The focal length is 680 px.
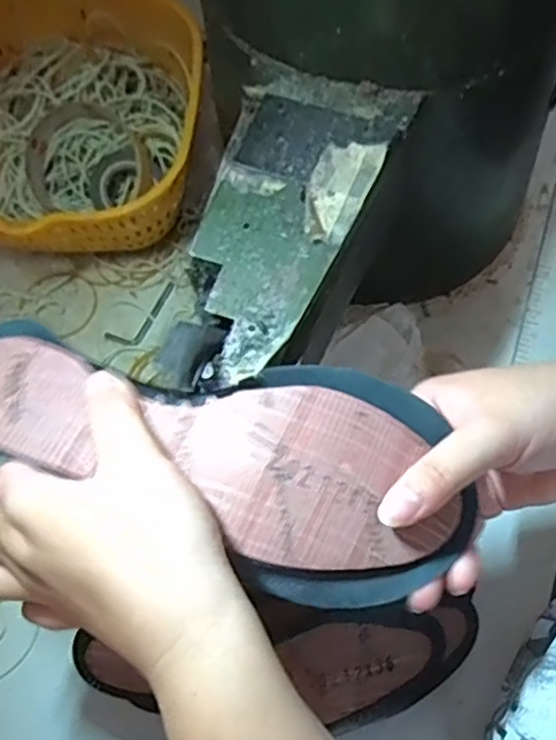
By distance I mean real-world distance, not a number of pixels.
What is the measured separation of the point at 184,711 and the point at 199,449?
0.10 meters

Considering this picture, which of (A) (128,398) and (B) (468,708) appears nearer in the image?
(A) (128,398)

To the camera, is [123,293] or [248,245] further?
[123,293]

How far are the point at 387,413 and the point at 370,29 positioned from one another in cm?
17.8

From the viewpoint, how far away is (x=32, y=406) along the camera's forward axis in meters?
0.31

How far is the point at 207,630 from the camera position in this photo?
227mm

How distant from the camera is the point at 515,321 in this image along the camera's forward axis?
509 millimetres

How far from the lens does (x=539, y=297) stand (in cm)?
51.5

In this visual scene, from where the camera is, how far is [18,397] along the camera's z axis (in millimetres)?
314

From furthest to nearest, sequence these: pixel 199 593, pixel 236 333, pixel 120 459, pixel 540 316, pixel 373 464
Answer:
pixel 540 316 → pixel 236 333 → pixel 373 464 → pixel 120 459 → pixel 199 593

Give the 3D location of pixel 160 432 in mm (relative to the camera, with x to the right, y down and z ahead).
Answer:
(-48, 27, 291)

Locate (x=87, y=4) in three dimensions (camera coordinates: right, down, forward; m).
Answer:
(-0.133, -0.258, 0.573)

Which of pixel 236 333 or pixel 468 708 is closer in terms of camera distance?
pixel 236 333

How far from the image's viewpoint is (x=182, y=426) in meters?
0.29

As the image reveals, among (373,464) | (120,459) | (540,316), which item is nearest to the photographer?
(120,459)

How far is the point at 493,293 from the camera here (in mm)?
520

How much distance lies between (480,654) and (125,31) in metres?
0.52

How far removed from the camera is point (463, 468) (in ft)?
0.89

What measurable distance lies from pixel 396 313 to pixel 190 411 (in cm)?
25.9

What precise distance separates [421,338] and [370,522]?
0.839ft

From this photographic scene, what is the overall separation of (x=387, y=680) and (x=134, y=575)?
213 millimetres

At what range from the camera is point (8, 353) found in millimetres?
326

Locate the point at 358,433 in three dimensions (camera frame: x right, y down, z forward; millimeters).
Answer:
(35, 28, 289)
